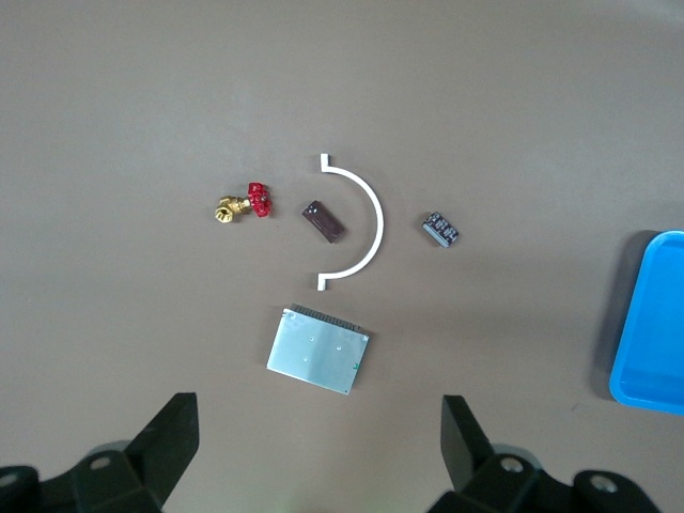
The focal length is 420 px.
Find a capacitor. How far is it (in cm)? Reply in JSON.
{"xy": [323, 222], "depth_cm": 59.6}
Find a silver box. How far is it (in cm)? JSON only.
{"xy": [319, 352], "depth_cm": 61.1}
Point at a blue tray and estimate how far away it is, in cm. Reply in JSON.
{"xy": [641, 321], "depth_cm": 61.2}
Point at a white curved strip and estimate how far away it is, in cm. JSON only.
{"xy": [379, 220], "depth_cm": 59.5}
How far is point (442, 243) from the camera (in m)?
0.59
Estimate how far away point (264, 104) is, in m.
0.60
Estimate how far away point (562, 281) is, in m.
0.61
